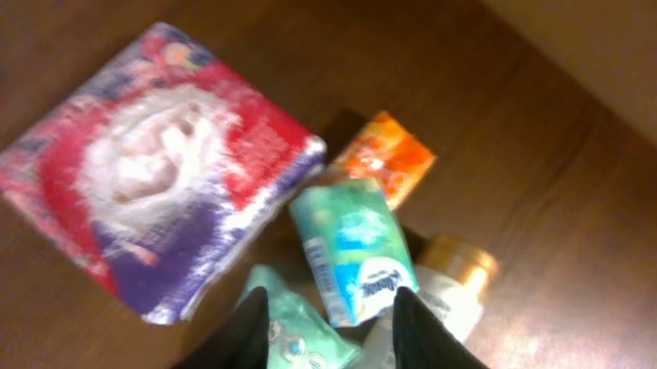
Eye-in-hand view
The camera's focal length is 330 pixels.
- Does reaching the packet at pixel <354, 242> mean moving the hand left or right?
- Right.
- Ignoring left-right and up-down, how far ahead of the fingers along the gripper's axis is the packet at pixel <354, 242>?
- Roughly 83 mm.
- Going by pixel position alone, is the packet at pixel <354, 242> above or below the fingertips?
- Above.
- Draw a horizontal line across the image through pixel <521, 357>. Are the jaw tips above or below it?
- Above.
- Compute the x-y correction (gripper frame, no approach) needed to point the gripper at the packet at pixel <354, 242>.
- Right by 16 mm; down by 35 mm.
